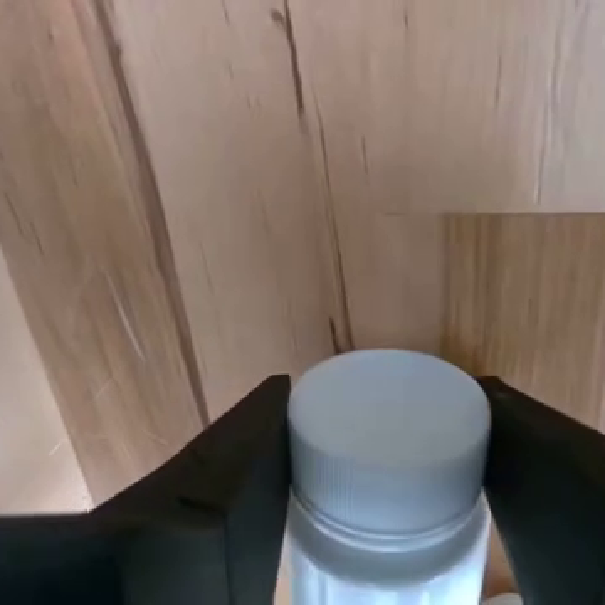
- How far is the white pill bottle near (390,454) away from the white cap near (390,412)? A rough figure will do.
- 1cm
